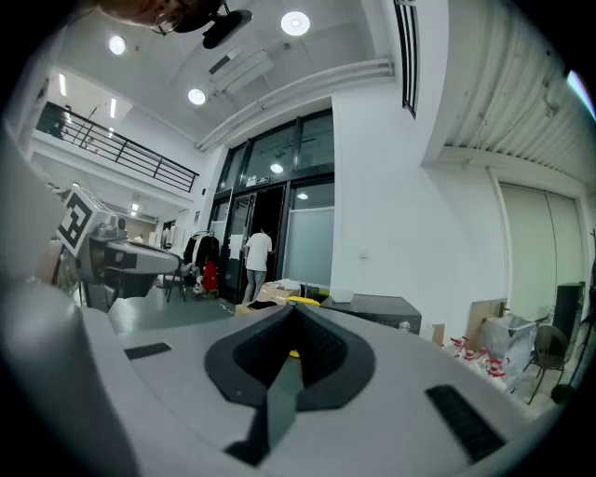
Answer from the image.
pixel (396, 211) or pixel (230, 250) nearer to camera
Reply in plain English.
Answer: Pixel (396, 211) is closer.
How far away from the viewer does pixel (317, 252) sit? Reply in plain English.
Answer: Roughly 2.19 meters from the viewpoint.
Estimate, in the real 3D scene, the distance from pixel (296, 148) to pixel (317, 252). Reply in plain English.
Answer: Around 2.34 meters, point to point.
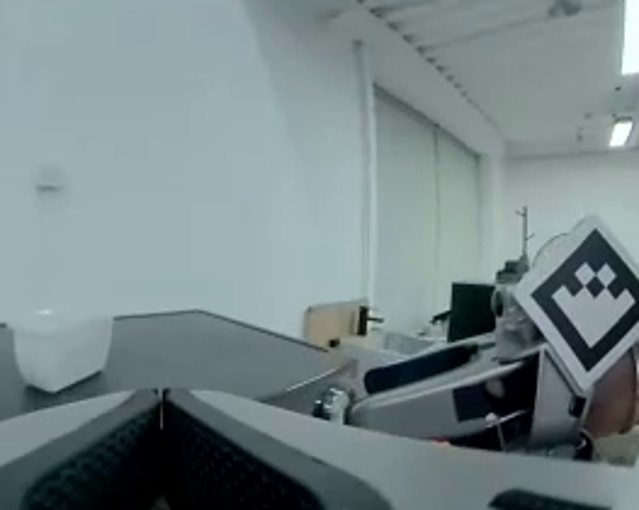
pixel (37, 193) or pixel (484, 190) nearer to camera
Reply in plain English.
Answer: Pixel (37, 193) is closer.
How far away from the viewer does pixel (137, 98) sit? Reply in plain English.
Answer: Roughly 1.15 meters from the viewpoint.
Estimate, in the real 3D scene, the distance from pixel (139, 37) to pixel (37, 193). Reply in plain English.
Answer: Around 0.75 meters, point to point.
